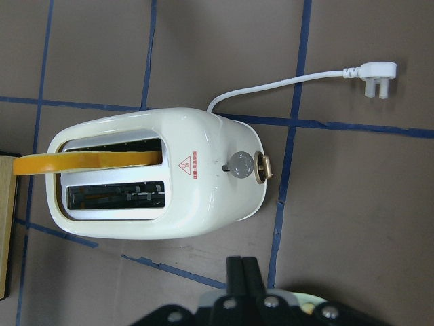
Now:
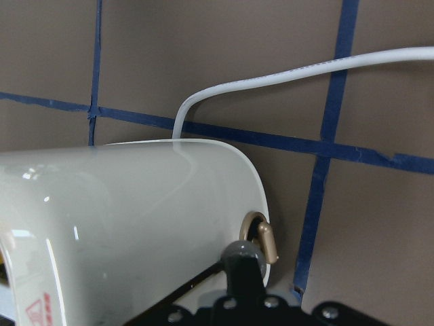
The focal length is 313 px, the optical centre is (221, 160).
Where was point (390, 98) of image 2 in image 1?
[323, 95]
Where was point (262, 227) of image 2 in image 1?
[264, 157]
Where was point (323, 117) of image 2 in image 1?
[291, 106]
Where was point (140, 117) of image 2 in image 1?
hidden
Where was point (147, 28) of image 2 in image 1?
[185, 59]
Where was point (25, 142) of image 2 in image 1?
hidden
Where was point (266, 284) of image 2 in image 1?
[263, 201]
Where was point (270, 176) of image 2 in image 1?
[263, 140]
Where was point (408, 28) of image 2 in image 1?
[329, 62]
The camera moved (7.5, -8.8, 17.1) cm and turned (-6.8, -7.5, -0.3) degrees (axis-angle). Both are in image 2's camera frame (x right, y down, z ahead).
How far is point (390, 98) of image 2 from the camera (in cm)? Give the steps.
In image 1: (323, 95)
Lens distortion: small
With the camera's turn undone = (323, 95) rotated by (6.8, 7.5, 0.3) degrees = (376, 51)
Shift in y = 51 - 98 = -47 px
Pixels from centre = 51 - 160 = -109 px
Depth = (focal length · move down - pixels from centre · move ahead) / shift = (313 · (-8.8) - (-109) · 17.1) / (-47) = (-2754.4 - (-1863.9)) / (-47) = -890.5 / (-47) = 18.9 cm
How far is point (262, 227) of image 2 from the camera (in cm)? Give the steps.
In image 1: (264, 157)
Lens distortion: small
With the camera's turn undone = (264, 157) rotated by (6.8, 7.5, 0.3) degrees = (307, 119)
Shift in y = 119 - 227 = -108 px
Pixels from centre = 119 - 160 = -41 px
Depth = (focal length · move down - pixels from centre · move ahead) / shift = (313 · (-8.8) - (-41) · 17.1) / (-108) = (-2754.4 - (-701.1)) / (-108) = -2053.3 / (-108) = 19.0 cm
